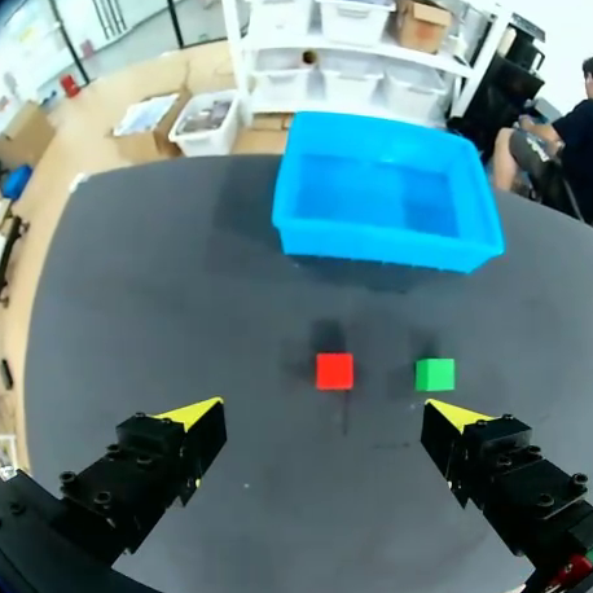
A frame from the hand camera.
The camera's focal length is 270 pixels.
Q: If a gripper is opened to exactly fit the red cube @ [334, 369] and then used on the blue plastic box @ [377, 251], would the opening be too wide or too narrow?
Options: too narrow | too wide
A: too narrow
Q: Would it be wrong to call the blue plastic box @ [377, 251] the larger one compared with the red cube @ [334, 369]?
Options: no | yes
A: no
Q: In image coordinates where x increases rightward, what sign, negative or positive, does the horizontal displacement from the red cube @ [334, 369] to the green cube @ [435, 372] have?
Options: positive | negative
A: positive
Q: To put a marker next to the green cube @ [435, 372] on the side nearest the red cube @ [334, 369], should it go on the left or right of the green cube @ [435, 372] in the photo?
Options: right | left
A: left
